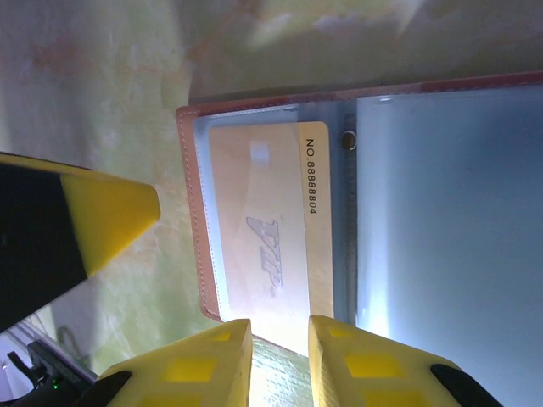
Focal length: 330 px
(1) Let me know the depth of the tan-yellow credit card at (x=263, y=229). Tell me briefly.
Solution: The camera sees the tan-yellow credit card at (x=263, y=229) at a depth of 12.5 centimeters.
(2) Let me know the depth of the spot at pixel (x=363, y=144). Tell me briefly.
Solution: The camera sees the spot at pixel (x=363, y=144) at a depth of 9.5 centimeters.
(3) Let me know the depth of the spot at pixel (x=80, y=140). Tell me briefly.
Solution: The camera sees the spot at pixel (x=80, y=140) at a depth of 21.1 centimeters.
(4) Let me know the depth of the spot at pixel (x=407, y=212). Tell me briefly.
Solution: The camera sees the spot at pixel (x=407, y=212) at a depth of 9.1 centimeters.
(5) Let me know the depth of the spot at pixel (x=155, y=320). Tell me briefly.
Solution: The camera sees the spot at pixel (x=155, y=320) at a depth of 21.8 centimeters.
